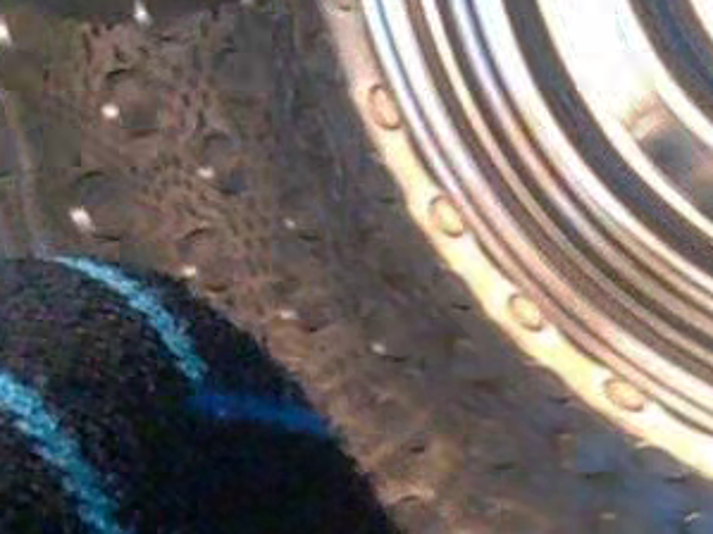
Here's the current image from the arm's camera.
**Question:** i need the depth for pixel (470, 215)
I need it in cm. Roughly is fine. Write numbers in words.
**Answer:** forty-six centimetres

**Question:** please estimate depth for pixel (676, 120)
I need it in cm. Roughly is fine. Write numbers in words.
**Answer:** forty-eight centimetres

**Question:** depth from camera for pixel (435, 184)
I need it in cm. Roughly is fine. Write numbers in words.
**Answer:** forty-six centimetres

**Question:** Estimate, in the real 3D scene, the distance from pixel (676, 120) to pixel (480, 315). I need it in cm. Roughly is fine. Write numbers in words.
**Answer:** fourteen centimetres

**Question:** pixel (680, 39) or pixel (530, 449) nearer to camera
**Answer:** pixel (530, 449)

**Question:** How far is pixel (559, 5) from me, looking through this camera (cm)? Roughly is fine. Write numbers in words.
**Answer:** forty-eight centimetres

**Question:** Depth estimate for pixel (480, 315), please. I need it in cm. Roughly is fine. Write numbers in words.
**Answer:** forty-four centimetres

